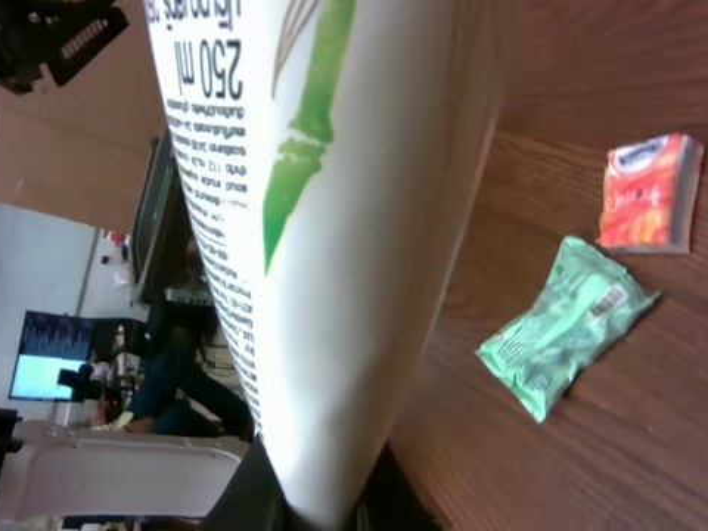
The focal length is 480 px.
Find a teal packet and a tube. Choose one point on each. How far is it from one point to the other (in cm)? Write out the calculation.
Teal packet: at (590, 304), depth: about 34.3 cm
Tube: at (331, 95), depth: about 5.3 cm
Offset in the image plane: about 19.5 cm
Depth offset = 34.3 - 5.3 = 29.0 cm
Total distance = sqrt(offset in the image plane^2 + depth offset^2) = sqrt(19.5^2 + 29.0^2) = 34.9 cm
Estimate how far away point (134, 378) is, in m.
2.372
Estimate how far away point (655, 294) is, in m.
0.321
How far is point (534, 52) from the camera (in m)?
0.469
